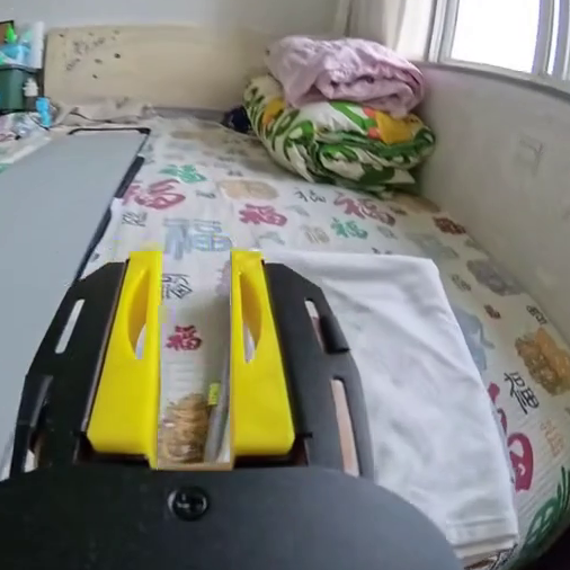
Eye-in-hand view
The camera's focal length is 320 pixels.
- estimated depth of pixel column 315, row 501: 5.0 cm.
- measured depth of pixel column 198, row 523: 4.3 cm.
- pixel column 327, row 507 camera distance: 5.0 cm.
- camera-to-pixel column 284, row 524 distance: 4.6 cm.
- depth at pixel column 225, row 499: 4.7 cm.
